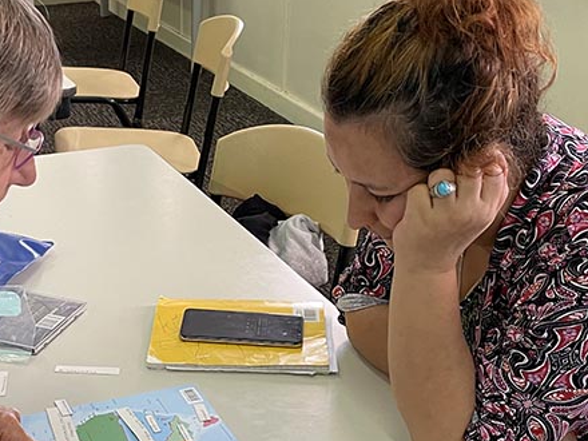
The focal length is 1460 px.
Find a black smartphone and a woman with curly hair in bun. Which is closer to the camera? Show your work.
Black smartphone: at (242, 328), depth ≈ 179.8 cm
Woman with curly hair in bun: at (525, 266), depth ≈ 159.3 cm
Depths: 159.3 < 179.8
Closer to the camera: woman with curly hair in bun
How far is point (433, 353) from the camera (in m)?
1.548
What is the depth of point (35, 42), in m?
1.410
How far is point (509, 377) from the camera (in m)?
1.542
